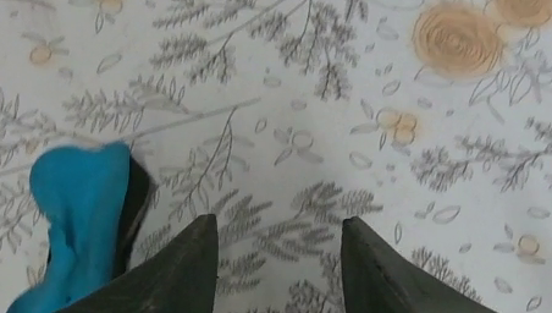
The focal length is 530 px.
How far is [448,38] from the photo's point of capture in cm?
23.1

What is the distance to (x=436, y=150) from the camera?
210 mm

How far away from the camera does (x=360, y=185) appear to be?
0.668 ft

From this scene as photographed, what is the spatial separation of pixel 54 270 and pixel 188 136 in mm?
72

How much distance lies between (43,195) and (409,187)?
5.19 inches

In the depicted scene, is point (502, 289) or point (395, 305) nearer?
point (395, 305)

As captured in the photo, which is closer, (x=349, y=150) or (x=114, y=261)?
(x=114, y=261)

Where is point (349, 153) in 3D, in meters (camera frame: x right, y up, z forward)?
(0.029, 0.001, 0.209)

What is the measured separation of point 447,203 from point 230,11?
12.3 centimetres

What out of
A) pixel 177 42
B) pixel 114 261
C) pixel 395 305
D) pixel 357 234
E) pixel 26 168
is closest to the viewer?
pixel 395 305

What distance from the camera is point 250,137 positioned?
21.0 cm

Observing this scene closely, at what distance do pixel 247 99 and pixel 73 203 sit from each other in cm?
8.0

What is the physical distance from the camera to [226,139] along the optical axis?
209mm

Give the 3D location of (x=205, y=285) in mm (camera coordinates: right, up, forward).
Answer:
(-16, -30, 123)

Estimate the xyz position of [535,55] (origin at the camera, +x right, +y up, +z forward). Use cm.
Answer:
(11.3, 4.4, 22.9)

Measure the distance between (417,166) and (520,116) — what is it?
51mm

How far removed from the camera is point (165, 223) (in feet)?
0.641

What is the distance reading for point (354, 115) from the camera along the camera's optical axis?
0.215 m

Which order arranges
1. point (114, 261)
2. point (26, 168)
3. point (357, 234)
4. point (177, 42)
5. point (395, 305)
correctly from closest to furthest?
point (395, 305)
point (357, 234)
point (114, 261)
point (26, 168)
point (177, 42)

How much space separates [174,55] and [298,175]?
74 mm

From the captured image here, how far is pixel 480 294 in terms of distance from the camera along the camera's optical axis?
0.188m

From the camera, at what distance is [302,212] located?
199mm

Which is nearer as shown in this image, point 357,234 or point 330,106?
point 357,234
